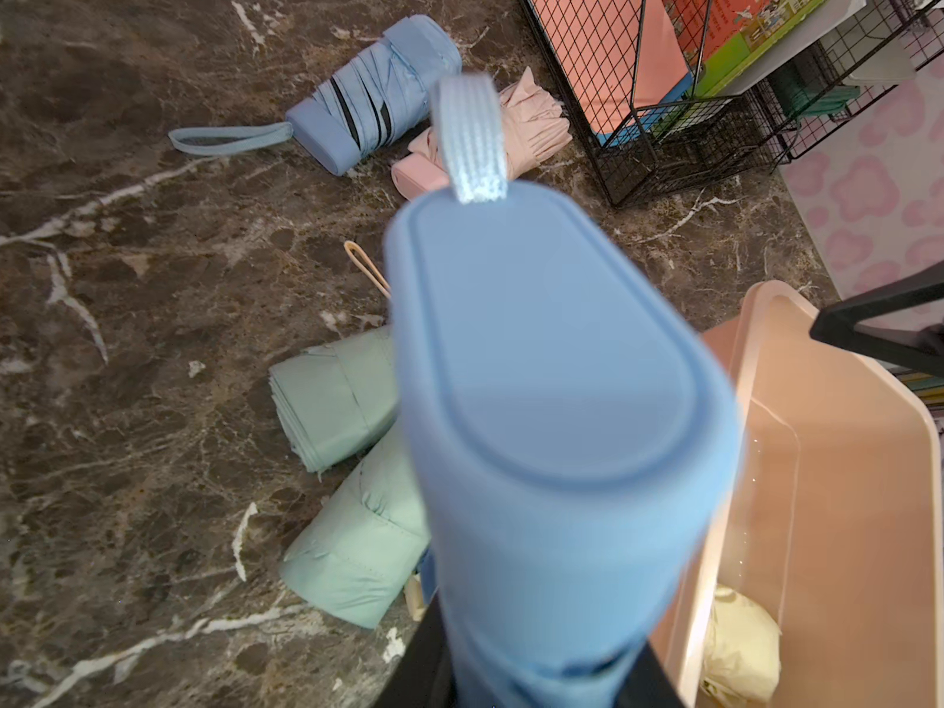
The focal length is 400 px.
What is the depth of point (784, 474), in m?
0.40
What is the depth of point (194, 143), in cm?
28.7
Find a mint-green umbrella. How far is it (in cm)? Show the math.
Position in the image: (333, 387)
Opposite edges: (326, 345), (356, 452)
Size in pixels = sqrt((356 - 326)^2 + (452 - 345)^2) = 111 px
Actual size ≈ 6.8 cm
Depth = focal length * actual size / size in pixels = 400 * 6.8 / 111 = 24.5 cm
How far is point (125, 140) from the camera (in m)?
0.27
